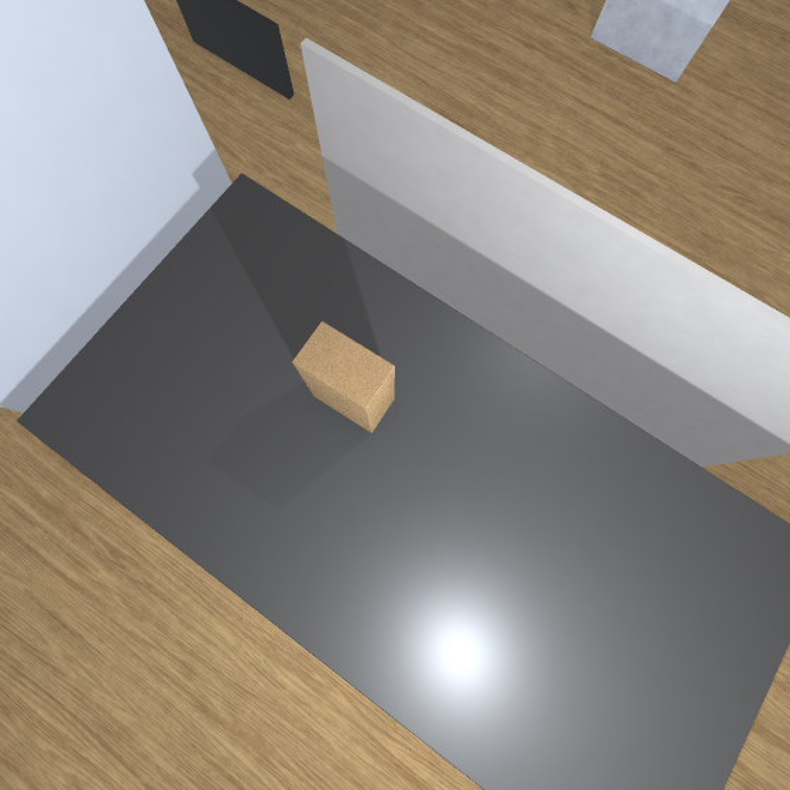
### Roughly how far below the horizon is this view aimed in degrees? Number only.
76

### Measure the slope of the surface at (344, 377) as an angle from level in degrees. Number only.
0

